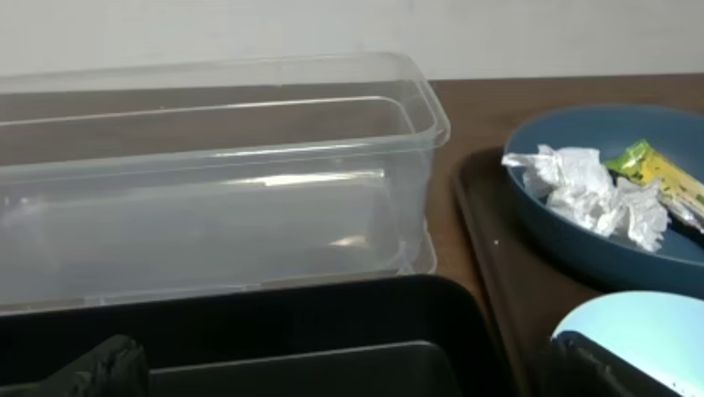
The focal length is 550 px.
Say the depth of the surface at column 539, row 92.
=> About 57.9 cm.
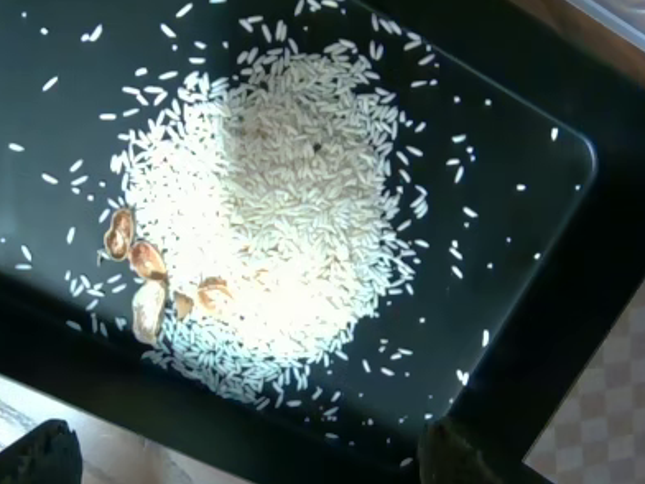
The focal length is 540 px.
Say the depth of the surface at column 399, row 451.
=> About 24.9 cm.
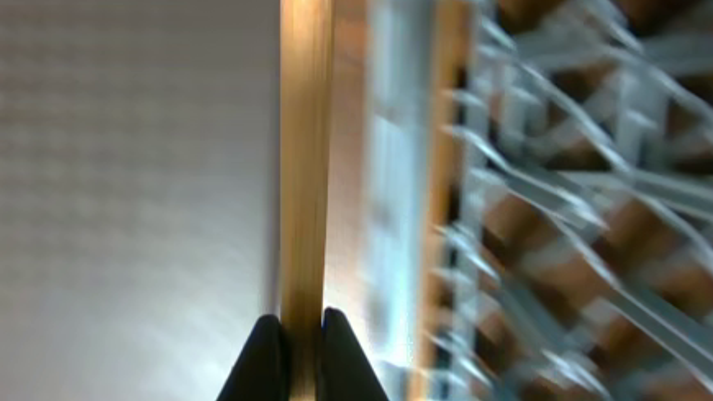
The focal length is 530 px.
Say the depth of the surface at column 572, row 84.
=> About 24.5 cm.
